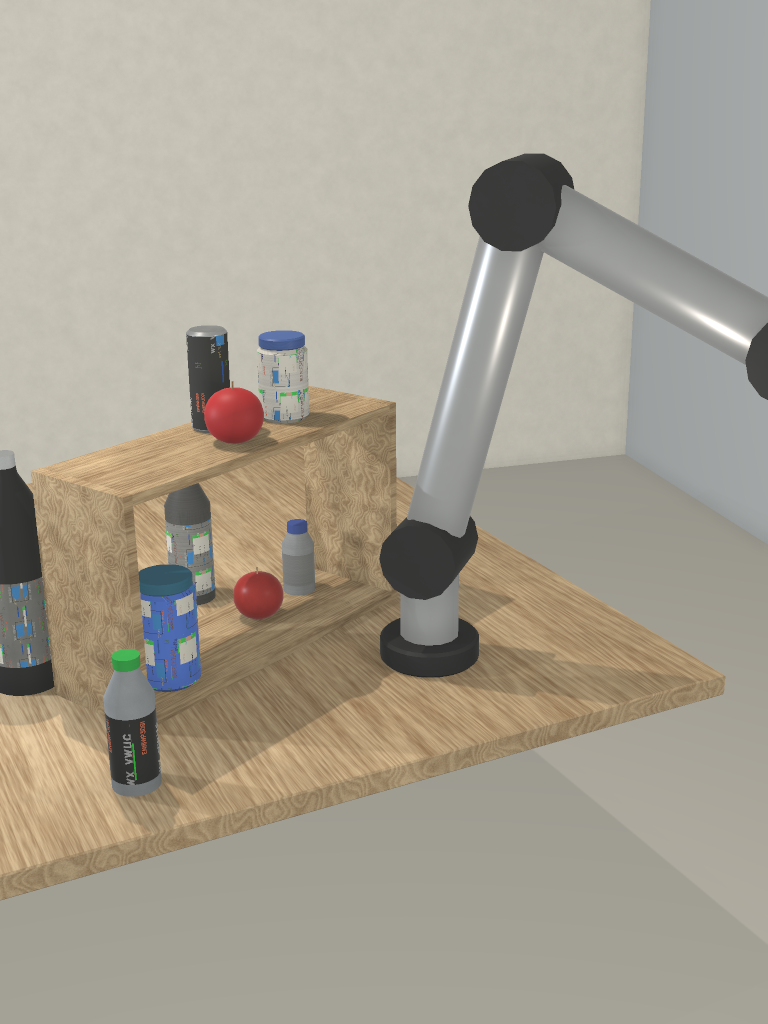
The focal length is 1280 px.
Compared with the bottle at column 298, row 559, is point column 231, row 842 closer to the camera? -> no
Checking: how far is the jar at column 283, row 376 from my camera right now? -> about 1.70 m
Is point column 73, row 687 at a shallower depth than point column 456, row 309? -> yes
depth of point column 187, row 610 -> about 1.59 m
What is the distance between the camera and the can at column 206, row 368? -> about 1.66 m
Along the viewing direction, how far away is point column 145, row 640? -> about 1.60 m
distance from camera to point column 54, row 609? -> about 1.60 m
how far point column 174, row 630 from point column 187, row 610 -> about 0.03 m
